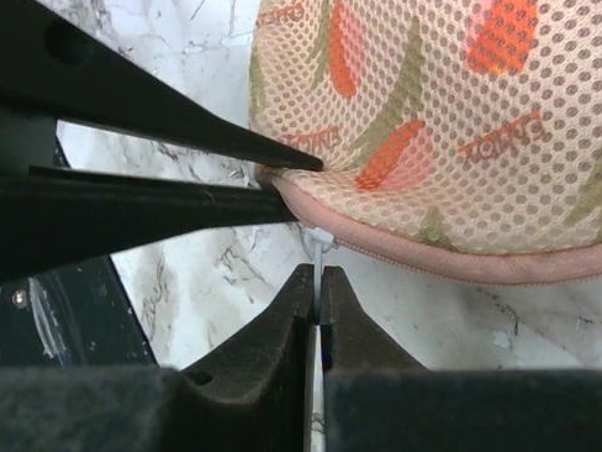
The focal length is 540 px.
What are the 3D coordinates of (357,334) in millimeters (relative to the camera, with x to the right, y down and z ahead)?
(10, 19, 94)

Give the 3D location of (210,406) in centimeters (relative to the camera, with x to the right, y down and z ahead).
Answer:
(-0.7, 1.3, 4.0)

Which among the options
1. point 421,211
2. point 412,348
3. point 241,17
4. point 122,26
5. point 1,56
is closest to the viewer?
point 1,56

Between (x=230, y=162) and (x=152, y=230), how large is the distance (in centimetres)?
14.1

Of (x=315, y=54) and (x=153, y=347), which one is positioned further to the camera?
(x=153, y=347)

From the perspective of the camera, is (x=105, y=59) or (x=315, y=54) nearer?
(x=105, y=59)

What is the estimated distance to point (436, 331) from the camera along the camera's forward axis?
0.19m

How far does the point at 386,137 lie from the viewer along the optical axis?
0.467ft

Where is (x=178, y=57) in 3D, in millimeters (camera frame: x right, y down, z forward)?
(-65, -89, 286)

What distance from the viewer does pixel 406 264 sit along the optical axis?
0.12 meters

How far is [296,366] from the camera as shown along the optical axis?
0.264ft

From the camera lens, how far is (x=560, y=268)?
0.352 feet

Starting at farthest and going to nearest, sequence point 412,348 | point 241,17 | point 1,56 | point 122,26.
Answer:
point 122,26, point 241,17, point 412,348, point 1,56

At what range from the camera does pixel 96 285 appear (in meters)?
0.31

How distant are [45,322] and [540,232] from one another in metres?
0.31

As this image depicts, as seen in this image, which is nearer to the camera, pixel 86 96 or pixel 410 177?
pixel 86 96

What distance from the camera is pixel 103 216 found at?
0.372 feet

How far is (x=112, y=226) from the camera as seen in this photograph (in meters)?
0.12

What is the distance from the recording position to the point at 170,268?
278mm

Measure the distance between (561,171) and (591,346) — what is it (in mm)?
84

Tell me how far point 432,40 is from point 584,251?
6.2 cm

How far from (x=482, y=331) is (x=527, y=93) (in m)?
0.10

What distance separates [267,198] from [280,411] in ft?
0.31
